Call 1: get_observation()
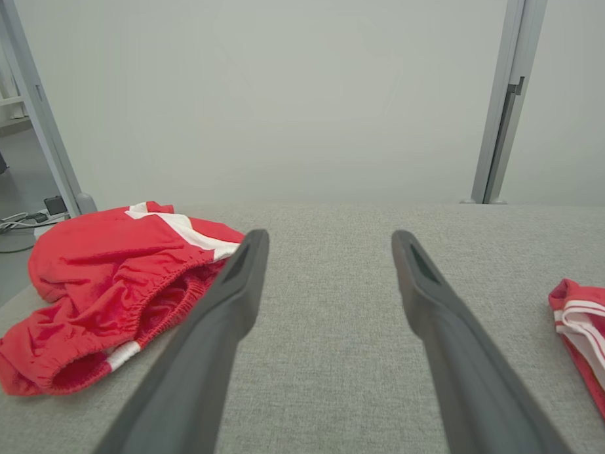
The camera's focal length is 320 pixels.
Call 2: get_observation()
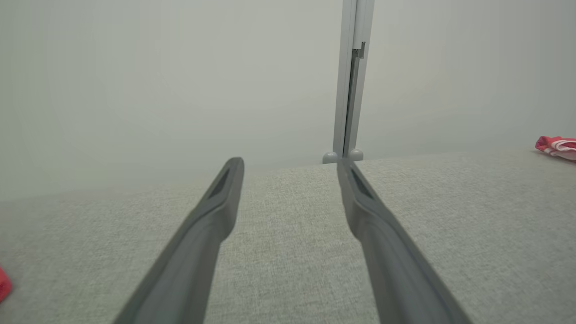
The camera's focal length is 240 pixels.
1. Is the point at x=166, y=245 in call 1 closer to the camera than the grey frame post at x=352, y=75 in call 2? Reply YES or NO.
YES.
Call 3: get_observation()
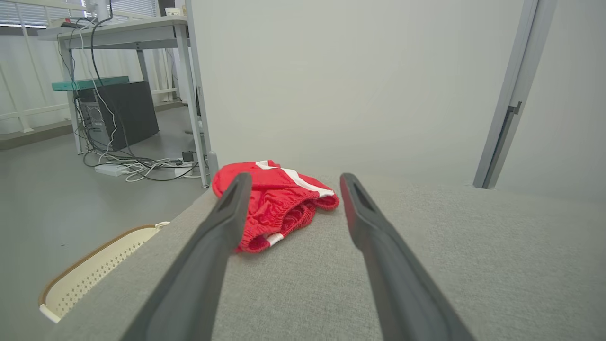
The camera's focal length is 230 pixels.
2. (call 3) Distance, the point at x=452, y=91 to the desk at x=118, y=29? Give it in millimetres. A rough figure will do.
1431 millimetres.
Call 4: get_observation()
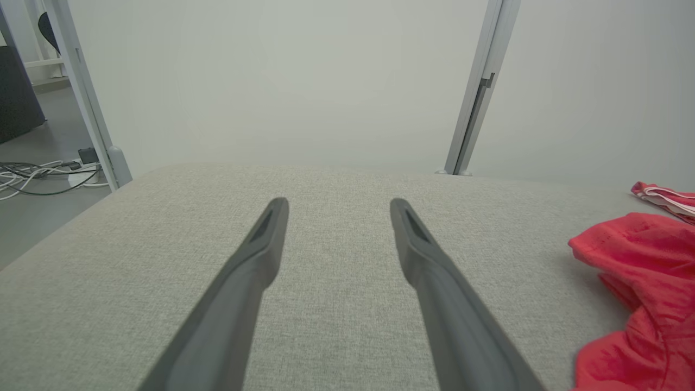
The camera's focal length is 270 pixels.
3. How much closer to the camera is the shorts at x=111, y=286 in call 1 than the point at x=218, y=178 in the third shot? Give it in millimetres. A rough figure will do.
130 millimetres.
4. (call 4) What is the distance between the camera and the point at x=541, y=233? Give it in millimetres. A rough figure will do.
301 millimetres.
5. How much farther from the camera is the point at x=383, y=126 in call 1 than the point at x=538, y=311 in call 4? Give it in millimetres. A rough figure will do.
435 millimetres.
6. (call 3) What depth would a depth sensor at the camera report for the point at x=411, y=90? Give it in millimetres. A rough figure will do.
663 millimetres.
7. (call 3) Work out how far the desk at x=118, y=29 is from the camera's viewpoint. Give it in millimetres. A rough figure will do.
1048 millimetres.
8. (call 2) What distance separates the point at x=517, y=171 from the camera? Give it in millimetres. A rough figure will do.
276 millimetres.
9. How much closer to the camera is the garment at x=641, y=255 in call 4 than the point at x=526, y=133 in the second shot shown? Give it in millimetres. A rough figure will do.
482 millimetres.
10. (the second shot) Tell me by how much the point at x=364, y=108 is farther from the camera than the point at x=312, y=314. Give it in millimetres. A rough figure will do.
440 millimetres.
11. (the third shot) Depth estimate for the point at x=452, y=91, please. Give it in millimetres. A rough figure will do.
632 millimetres.
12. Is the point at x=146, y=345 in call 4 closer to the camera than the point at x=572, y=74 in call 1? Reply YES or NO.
YES.
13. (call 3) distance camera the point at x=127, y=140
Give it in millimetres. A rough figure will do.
1743 millimetres.
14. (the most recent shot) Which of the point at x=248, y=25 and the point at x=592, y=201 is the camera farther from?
The point at x=248, y=25.
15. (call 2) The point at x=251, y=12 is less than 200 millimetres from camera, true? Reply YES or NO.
NO.
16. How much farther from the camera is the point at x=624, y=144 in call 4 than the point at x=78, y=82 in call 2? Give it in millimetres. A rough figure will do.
214 millimetres.
